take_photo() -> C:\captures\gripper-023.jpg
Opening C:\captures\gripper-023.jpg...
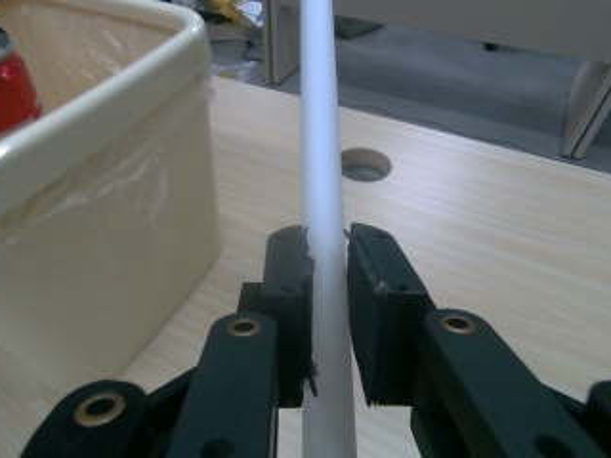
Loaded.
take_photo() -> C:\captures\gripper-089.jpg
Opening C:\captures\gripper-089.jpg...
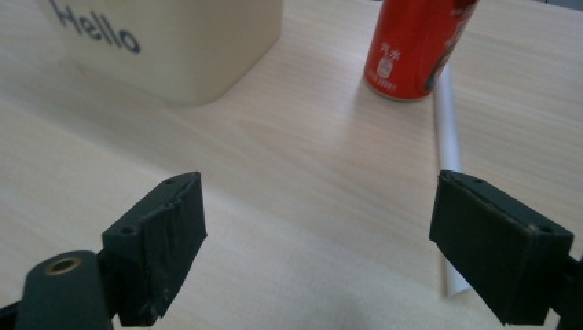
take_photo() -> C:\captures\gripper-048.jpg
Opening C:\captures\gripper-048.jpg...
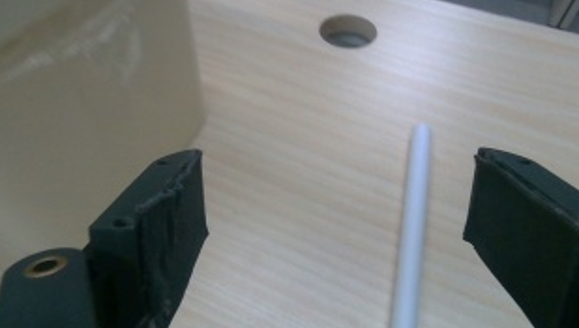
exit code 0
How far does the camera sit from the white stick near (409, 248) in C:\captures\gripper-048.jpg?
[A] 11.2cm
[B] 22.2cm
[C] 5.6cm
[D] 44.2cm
B
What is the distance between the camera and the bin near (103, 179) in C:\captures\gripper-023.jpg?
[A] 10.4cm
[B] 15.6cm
B
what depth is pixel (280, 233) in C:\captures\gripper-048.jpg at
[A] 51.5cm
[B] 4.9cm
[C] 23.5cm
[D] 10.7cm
C
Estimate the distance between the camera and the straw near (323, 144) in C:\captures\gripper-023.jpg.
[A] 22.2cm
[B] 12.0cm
B
